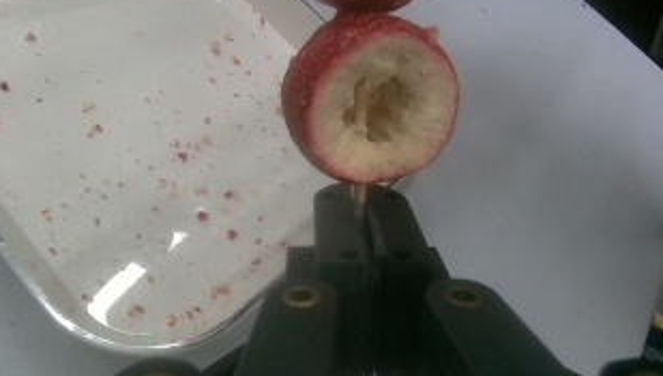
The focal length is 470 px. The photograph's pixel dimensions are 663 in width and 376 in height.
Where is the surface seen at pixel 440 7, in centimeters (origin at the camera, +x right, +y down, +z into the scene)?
(6.9, -11.5, 30.1)

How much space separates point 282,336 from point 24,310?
3.51 inches

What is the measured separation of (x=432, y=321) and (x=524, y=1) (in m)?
0.36

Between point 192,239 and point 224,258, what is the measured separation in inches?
0.45

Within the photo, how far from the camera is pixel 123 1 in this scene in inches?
7.16

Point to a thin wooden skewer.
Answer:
(357,196)

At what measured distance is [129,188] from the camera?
14.1 centimetres

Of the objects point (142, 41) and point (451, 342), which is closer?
point (451, 342)

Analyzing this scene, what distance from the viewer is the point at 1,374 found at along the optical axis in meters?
0.10

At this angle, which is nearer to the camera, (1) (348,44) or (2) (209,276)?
(1) (348,44)

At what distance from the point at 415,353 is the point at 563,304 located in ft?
0.50

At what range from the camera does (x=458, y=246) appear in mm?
194

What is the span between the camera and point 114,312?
0.12m

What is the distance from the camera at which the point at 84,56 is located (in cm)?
16.0

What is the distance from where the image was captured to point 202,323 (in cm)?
13.0

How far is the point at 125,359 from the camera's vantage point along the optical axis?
118mm

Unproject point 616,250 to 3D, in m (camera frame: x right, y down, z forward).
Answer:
(0.145, 0.032, 0.242)

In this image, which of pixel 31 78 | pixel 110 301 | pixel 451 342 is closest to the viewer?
pixel 451 342
